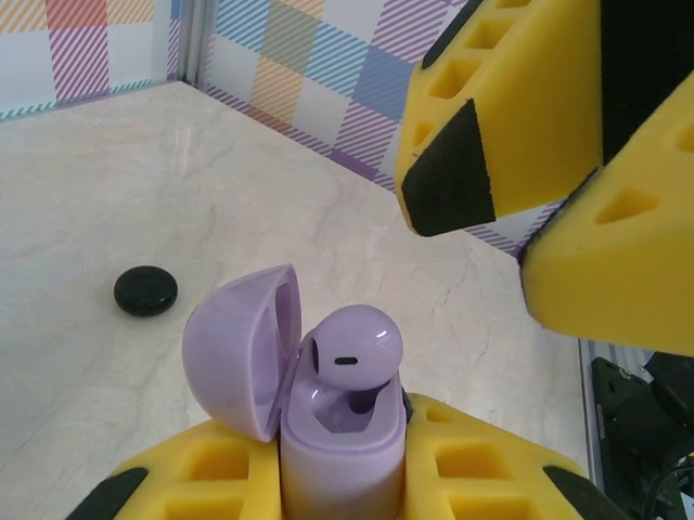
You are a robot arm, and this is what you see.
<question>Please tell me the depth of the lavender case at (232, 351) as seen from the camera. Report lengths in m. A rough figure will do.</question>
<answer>0.06 meters</answer>
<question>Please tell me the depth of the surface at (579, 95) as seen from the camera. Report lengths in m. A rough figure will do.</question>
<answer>0.09 meters</answer>
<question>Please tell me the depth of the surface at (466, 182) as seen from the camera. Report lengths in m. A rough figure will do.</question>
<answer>0.09 meters</answer>
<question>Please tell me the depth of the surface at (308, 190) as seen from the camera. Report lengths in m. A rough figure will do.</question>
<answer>0.58 meters</answer>
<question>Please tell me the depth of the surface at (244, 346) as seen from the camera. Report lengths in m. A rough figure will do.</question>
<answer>0.06 meters</answer>
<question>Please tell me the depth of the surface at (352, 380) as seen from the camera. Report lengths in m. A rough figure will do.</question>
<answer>0.07 meters</answer>
